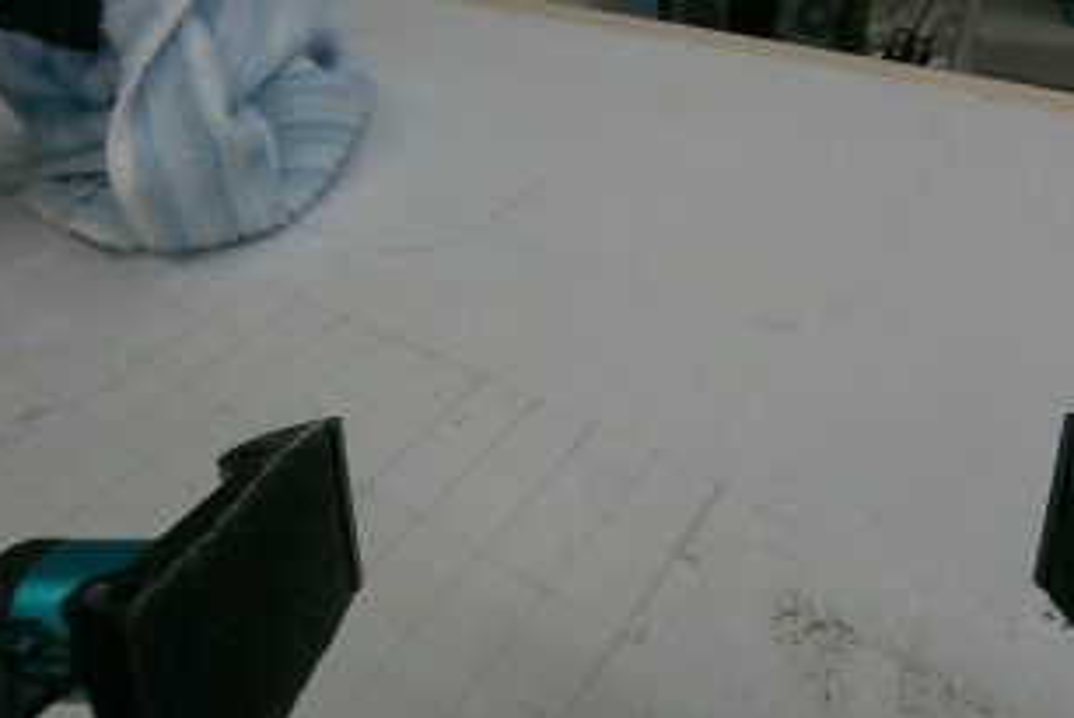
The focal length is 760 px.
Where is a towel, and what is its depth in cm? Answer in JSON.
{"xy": [190, 124], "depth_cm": 25.7}
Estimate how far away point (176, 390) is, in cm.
22.3
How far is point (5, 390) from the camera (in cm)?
22.7
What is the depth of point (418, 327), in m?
0.240
